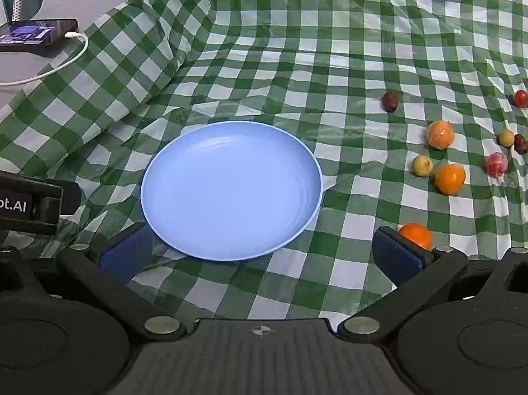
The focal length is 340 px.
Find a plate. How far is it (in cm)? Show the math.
Position in the image: (194, 207)
Endpoints: (140, 191), (323, 191)
Apparent size = 323 - 140 = 183 px
Actual size ~ 20.0 cm
Depth = focal length * actual size / apparent size = 340 * 20.0 / 183 = 37.2 cm
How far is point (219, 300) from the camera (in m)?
0.289
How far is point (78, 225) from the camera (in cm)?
32.4
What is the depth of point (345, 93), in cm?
51.6
